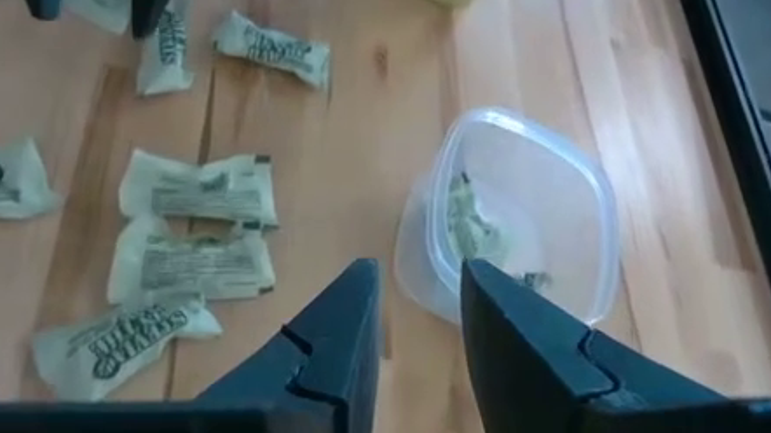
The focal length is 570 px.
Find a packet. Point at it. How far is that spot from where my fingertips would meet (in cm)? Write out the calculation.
Where the fingertips would meet: at (433, 288), depth: about 10.9 cm
Packet: at (93, 353), depth: about 18.2 cm
Forward = object depth - fingertip depth = 18.2 - 10.9 = 7.3 cm
Right of the fingertips: about -10.2 cm
Down from the fingertips: about 3.3 cm
Distance = sqrt(forward^2 + right^2 + down^2) = sqrt(7.3^2 + (-10.2)^2 + 3.3^2) = 13.0 cm
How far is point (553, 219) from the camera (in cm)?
27.1
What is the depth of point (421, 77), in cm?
30.7
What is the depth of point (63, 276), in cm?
19.4
